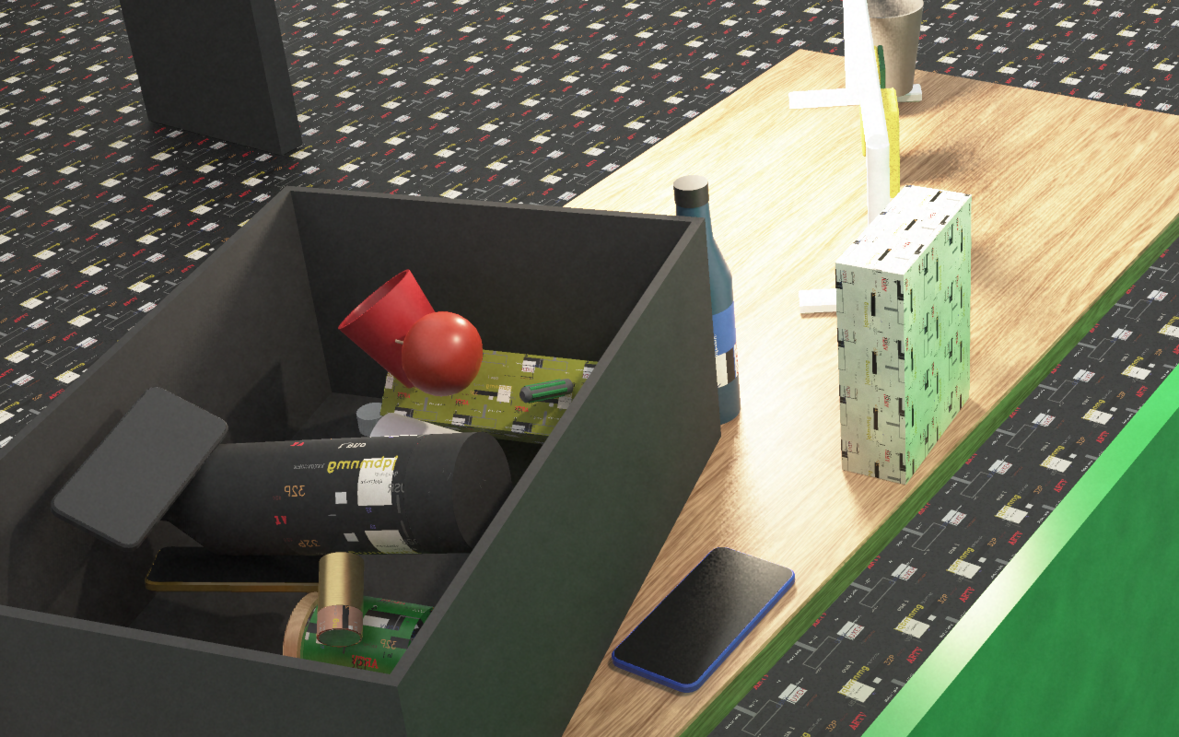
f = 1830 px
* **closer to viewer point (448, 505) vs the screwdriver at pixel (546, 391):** Point (448, 505).
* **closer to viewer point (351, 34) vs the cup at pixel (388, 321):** The cup at pixel (388, 321).
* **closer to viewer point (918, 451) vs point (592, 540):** Point (592, 540).
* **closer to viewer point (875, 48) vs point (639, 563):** Point (639, 563).
